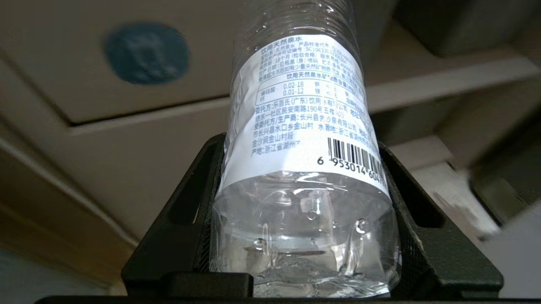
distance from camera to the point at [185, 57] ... 359 mm
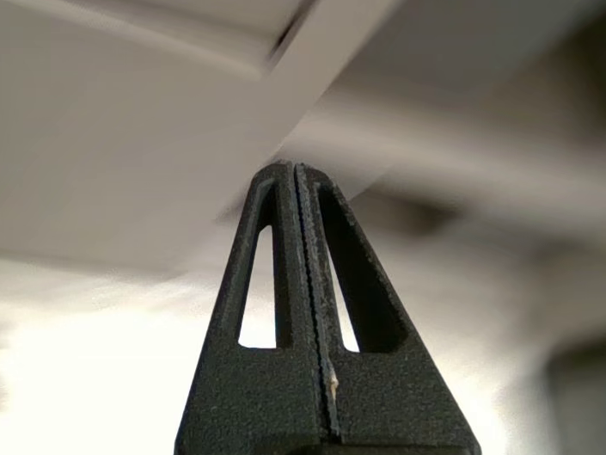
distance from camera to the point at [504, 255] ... 1129 mm
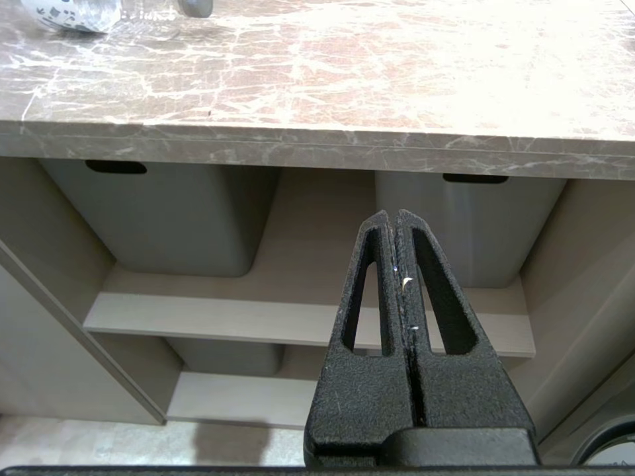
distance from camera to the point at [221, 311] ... 706 mm
